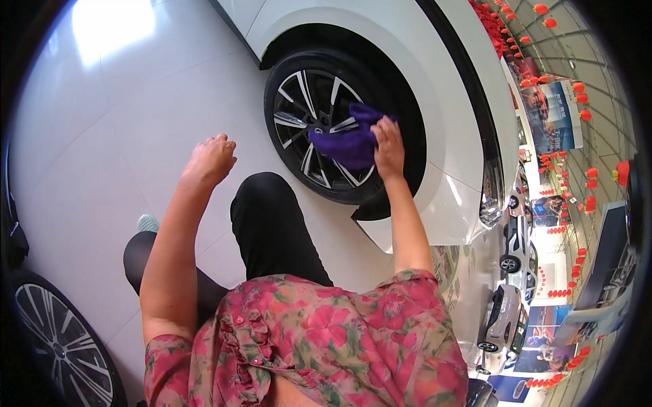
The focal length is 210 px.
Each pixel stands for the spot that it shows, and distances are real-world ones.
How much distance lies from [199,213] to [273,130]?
677 mm

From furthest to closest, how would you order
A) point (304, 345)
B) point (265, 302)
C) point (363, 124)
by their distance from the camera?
point (363, 124) > point (265, 302) > point (304, 345)

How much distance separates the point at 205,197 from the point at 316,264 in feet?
1.081

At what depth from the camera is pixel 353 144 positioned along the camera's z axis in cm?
56.1

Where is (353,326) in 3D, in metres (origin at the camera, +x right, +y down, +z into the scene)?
(0.035, 0.138, 0.211)

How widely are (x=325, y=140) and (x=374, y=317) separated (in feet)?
1.650

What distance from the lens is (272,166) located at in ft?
3.439

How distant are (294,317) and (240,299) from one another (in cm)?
10.6

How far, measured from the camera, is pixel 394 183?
49.2 centimetres

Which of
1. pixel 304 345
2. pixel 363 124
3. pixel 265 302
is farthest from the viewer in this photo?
pixel 363 124

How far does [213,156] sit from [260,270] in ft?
0.926

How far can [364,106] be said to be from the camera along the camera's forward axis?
0.500 metres

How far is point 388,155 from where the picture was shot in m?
0.477

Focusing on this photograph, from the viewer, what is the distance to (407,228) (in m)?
0.428

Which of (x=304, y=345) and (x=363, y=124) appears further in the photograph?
(x=363, y=124)

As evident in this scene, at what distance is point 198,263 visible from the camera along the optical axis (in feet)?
2.200

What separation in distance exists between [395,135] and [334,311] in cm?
41.6

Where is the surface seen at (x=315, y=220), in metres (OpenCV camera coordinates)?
(-0.040, 0.069, 1.089)

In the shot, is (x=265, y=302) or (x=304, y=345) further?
(x=265, y=302)

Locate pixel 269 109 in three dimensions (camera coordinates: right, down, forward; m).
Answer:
(-0.217, -0.399, 0.767)

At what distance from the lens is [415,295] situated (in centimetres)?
29.3

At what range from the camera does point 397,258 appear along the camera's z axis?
1.448 ft
